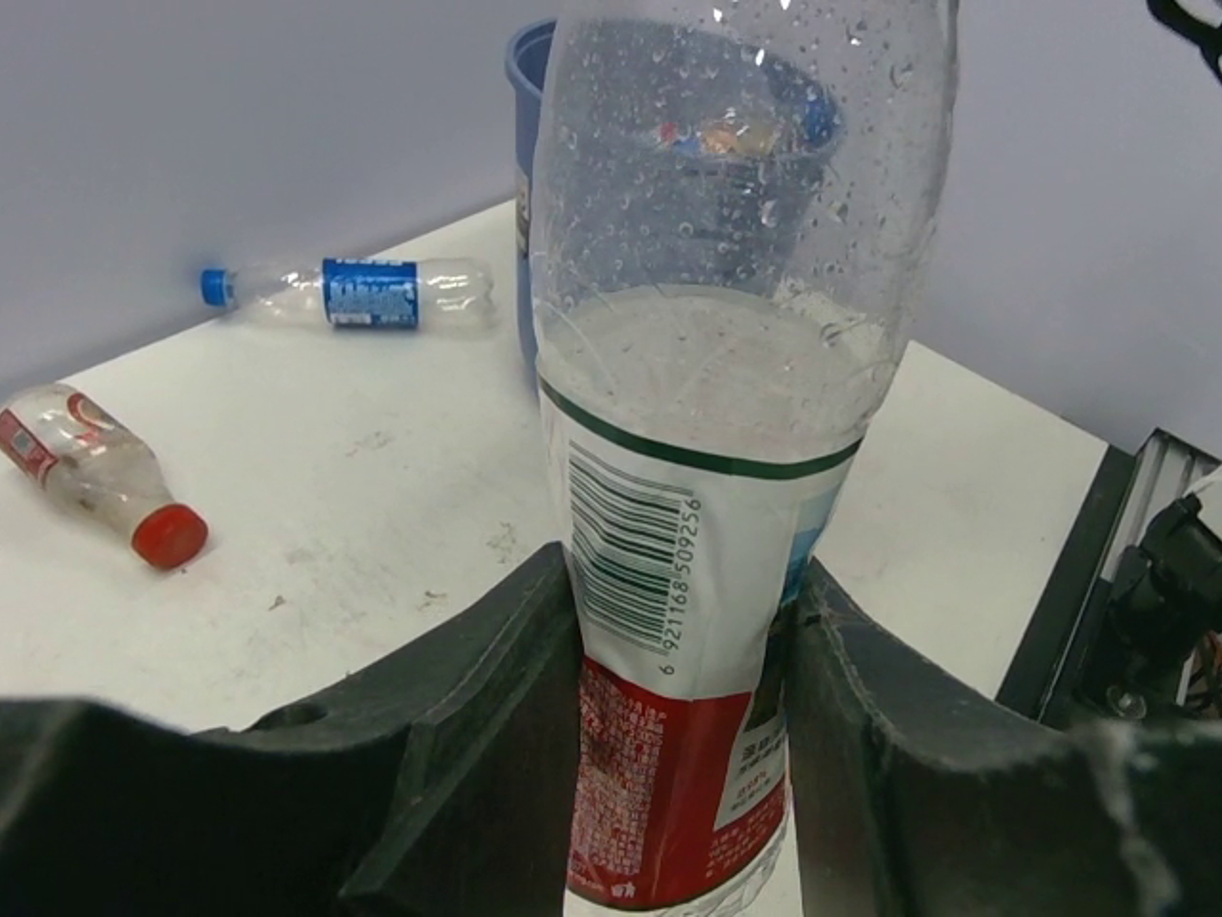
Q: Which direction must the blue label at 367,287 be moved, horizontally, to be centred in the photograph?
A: right
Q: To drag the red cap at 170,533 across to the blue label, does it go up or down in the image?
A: up
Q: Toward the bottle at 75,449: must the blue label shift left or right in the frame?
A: left
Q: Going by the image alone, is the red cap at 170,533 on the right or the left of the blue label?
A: left
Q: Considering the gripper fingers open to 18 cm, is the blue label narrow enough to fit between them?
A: Yep.
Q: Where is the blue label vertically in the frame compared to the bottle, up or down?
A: up
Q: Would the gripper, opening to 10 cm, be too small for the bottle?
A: Nope.
